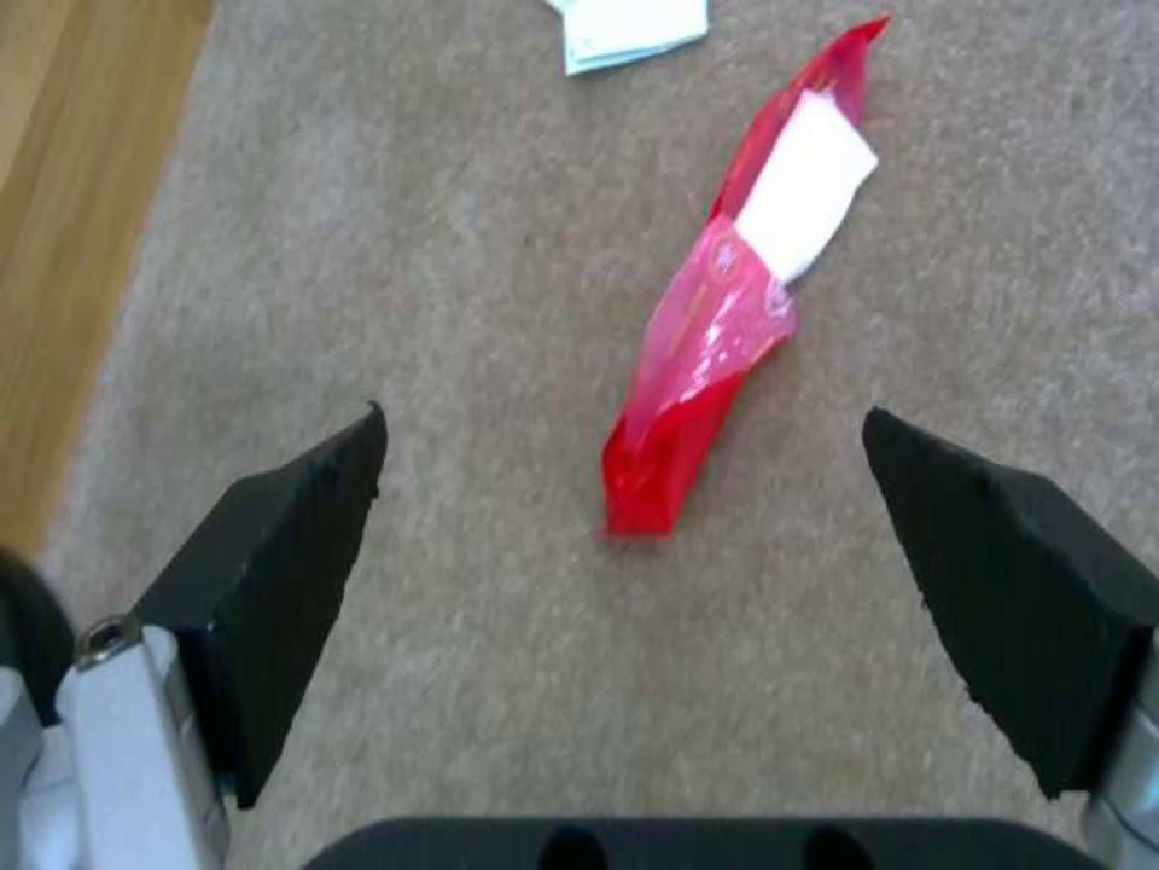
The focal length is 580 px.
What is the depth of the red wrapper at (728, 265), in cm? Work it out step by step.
Real span ≈ 5.3 cm
Opposite edges: (693, 248), (787, 296)
Span in the image = sqrt((787 - 693)^2 + (296 - 248)^2) = 106 px
Depth = focal length * real span / span in the image = 580 * 5.3 / 106 = 29.0 cm
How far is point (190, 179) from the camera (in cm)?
50.5
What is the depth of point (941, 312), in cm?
27.7
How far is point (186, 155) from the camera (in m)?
0.516
